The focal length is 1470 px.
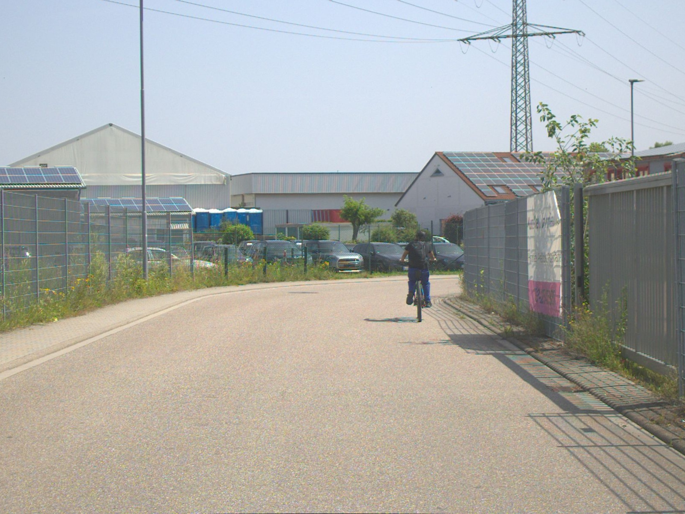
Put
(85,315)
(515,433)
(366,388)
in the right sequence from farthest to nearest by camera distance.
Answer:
(85,315) > (366,388) > (515,433)

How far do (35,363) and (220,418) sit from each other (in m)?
5.21

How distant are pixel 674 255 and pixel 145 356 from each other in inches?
256

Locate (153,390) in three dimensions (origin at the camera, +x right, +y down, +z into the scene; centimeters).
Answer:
(-179, 126, 1388)

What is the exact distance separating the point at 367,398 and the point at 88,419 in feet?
9.41

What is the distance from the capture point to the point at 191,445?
34.2ft

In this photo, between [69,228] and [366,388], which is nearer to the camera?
[366,388]

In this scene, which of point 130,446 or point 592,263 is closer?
point 130,446

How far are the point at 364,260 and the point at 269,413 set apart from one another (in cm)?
4131

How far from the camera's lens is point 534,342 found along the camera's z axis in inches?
803

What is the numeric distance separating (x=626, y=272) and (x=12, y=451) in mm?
9296

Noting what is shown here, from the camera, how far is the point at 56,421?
11.5 meters

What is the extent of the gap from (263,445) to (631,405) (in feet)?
12.8

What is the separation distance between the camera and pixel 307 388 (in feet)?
46.6

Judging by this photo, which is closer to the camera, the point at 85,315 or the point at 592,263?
the point at 592,263

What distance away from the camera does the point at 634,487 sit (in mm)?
9013

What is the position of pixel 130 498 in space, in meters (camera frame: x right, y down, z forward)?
(-1.21, 1.37, 8.33)

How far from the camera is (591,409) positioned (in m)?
12.7

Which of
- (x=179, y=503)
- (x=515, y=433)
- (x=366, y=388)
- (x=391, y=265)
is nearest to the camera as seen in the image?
(x=179, y=503)

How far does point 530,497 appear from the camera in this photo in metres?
8.60

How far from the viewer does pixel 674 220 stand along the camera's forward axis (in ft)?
48.4

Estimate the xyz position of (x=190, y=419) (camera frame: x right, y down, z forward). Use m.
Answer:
(-1.22, 1.29, 11.75)

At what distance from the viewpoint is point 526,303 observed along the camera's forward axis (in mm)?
24404
